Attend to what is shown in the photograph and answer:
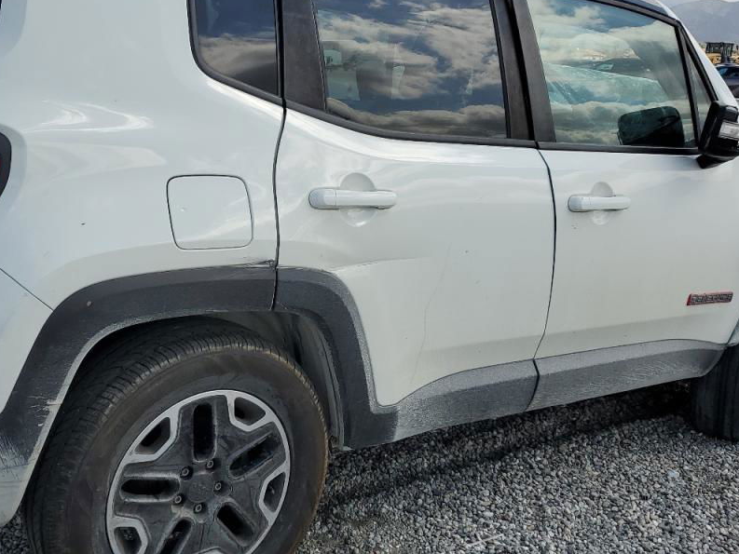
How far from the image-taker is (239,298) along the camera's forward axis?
2.14 m

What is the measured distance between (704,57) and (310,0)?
1.82 metres

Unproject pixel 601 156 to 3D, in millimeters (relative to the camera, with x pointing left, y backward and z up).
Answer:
(-770, -2938, 403)

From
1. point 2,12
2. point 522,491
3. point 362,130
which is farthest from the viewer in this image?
point 522,491

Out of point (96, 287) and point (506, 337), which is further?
point (506, 337)

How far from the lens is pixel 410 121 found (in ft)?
8.23

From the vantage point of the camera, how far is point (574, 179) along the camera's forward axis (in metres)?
2.81

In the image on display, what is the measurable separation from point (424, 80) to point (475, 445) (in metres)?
1.65

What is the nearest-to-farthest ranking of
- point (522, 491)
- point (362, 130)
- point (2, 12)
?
1. point (2, 12)
2. point (362, 130)
3. point (522, 491)

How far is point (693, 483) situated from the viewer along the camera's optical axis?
136 inches

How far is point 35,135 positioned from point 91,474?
794 millimetres

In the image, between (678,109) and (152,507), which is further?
(678,109)

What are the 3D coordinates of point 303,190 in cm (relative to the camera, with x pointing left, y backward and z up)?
(17, -219, 22)

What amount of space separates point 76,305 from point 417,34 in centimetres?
132

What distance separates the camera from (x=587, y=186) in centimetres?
284

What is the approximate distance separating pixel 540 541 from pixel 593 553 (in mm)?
164

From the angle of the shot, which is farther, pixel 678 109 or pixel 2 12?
pixel 678 109

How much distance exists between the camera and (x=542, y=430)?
3818 mm

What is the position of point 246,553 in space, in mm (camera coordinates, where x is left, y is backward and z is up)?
(334, -2343, -746)

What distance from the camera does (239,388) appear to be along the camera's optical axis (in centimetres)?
219

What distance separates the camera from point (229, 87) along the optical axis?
6.95 ft

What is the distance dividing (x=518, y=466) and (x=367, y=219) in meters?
1.55

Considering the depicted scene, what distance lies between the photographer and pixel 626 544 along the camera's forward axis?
9.73ft
